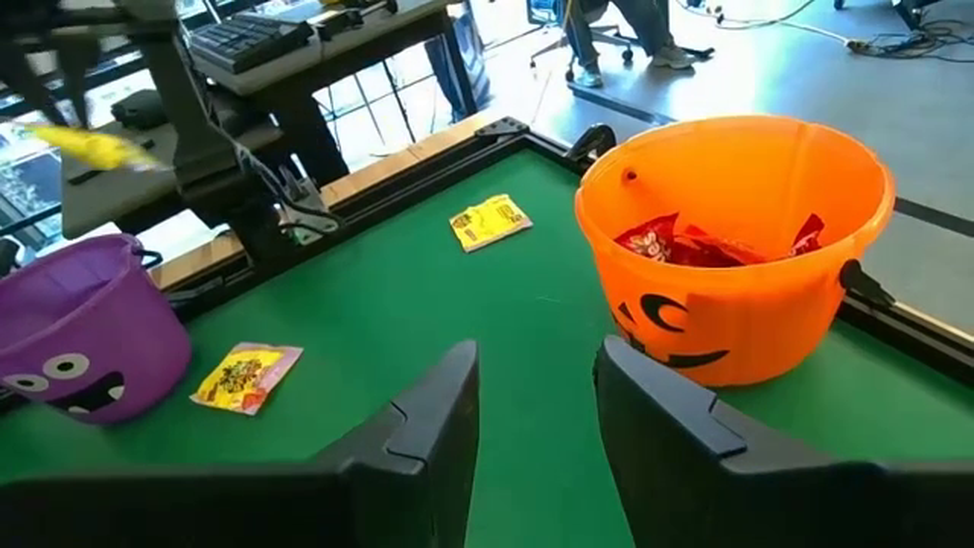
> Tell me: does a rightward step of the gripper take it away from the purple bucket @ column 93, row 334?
yep
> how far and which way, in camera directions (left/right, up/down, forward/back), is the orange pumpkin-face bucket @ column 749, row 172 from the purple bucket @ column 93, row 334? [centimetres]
right 52.1 cm / up 12.6 cm / back 2.9 cm
